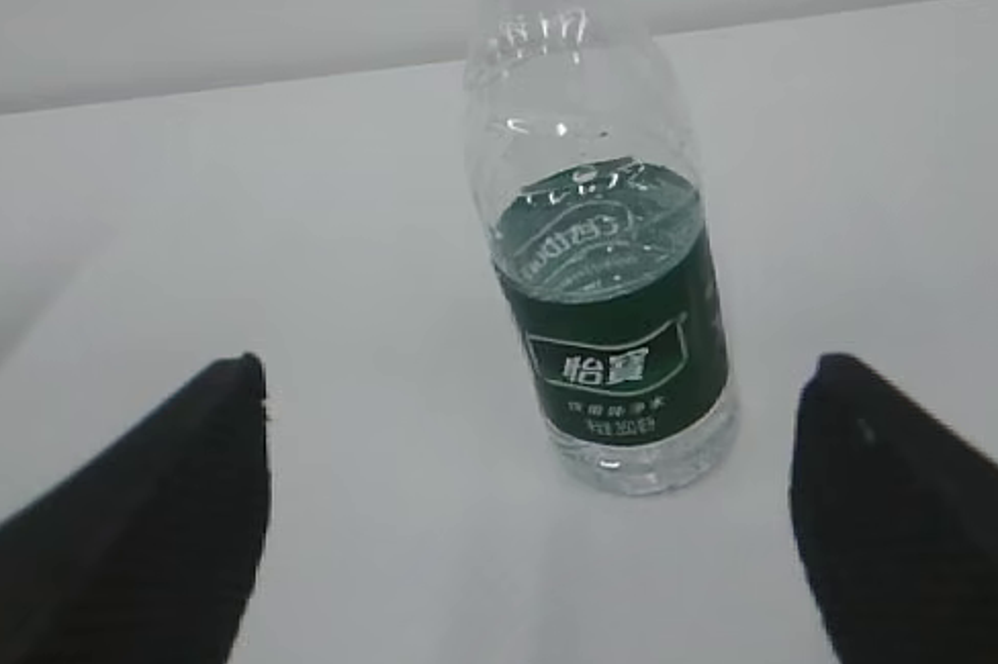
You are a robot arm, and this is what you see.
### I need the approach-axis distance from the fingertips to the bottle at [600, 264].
11.5 centimetres

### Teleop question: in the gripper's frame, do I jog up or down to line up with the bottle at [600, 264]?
down

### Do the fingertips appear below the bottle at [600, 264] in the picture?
yes

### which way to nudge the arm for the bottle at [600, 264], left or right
right

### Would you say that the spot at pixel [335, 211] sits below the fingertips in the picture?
no

